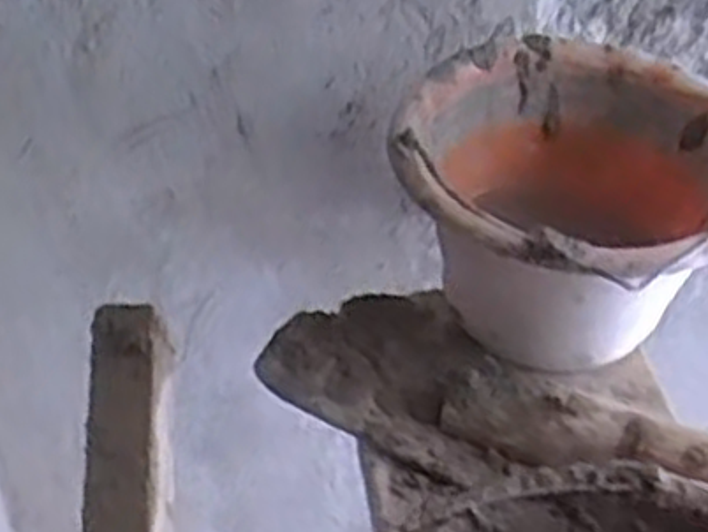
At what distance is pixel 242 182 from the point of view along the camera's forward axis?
99.7 cm

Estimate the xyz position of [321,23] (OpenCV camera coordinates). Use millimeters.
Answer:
(-26, -192, 890)

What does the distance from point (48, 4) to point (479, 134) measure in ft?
1.14

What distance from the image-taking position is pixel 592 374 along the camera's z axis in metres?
0.86

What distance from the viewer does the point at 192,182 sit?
985mm

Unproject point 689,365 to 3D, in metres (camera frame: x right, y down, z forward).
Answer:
(0.384, 0.113, 1.339)

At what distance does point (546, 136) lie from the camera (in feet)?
2.97

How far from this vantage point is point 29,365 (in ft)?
3.68

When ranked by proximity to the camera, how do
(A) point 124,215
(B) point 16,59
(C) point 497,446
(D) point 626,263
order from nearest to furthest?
(D) point 626,263 < (C) point 497,446 < (B) point 16,59 < (A) point 124,215

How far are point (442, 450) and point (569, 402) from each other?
0.311ft

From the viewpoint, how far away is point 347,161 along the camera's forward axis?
1.00 meters

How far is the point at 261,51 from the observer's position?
35.12 inches

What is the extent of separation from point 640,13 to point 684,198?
181mm

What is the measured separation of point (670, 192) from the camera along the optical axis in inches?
34.74

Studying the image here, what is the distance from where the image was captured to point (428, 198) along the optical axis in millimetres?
755

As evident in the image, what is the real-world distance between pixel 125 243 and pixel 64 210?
67 millimetres

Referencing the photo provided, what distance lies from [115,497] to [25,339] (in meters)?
0.35

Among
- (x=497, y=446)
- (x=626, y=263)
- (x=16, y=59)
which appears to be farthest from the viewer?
(x=16, y=59)

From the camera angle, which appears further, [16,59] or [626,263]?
[16,59]

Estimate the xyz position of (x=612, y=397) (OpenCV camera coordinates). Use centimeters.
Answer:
(19.0, 9.7, 86.1)

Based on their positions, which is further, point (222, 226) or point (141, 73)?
point (222, 226)

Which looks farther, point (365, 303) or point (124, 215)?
point (124, 215)

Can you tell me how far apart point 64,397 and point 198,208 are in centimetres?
28.5
